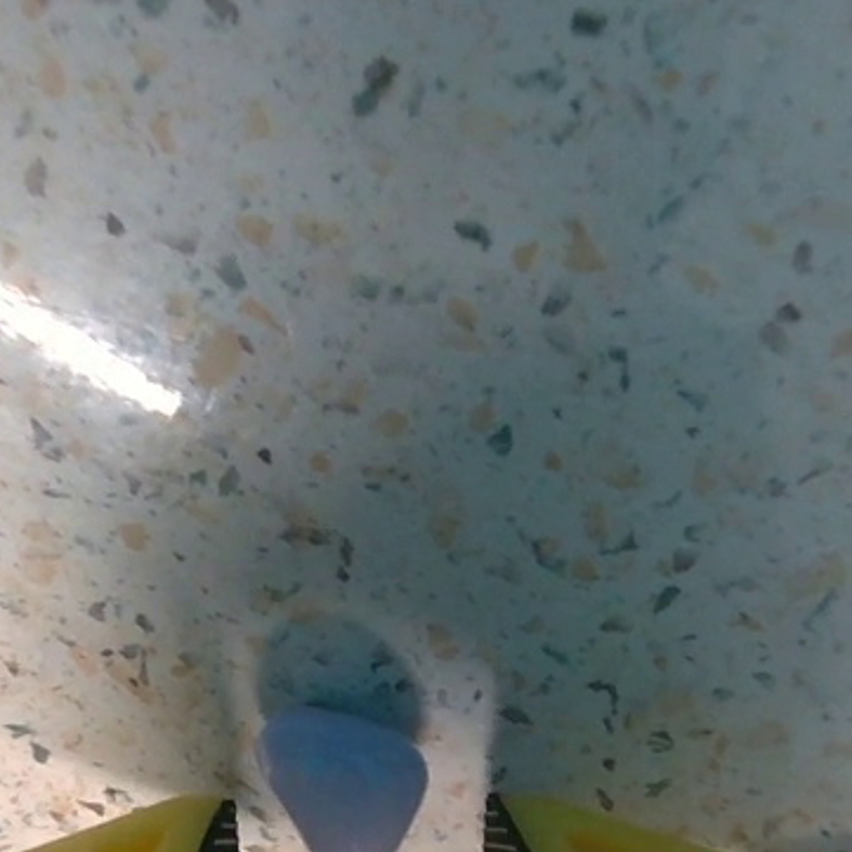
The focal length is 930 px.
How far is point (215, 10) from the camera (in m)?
0.066
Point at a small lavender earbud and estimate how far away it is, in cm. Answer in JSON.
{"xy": [345, 772], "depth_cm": 8.6}
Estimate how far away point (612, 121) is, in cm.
6.5
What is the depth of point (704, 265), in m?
0.068
